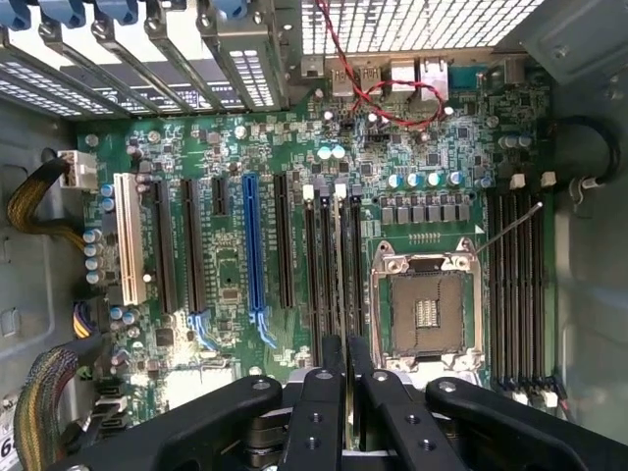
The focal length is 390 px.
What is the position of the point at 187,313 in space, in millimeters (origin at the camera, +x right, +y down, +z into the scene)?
(-88, 51, 269)

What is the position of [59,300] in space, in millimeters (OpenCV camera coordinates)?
(-164, 39, 246)

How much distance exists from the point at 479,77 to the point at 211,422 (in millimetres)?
264

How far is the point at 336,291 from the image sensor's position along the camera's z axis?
10.47 inches

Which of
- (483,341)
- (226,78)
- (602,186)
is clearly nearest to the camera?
(226,78)

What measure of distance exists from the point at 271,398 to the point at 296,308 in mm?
171

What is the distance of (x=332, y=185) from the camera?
0.867 ft

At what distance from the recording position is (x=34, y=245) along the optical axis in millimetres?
228

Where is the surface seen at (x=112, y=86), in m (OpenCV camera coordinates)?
(-0.107, -0.082, 0.204)

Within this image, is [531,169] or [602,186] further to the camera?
[531,169]

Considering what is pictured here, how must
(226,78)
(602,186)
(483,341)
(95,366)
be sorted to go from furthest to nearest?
(483,341)
(95,366)
(602,186)
(226,78)

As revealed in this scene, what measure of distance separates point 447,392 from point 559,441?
0.027m

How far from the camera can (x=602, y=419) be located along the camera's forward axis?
0.232 m

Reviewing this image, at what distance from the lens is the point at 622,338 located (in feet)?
0.706

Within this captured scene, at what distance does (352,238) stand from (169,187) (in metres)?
0.130

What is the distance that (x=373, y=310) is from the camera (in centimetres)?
26.9

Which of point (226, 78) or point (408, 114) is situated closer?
point (226, 78)

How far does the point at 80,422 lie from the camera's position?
0.867 ft

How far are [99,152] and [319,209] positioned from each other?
15.5 centimetres

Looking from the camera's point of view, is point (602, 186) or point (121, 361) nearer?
point (602, 186)

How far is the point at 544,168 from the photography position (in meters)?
0.265

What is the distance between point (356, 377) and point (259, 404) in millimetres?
32

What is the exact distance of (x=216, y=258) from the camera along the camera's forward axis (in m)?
0.268
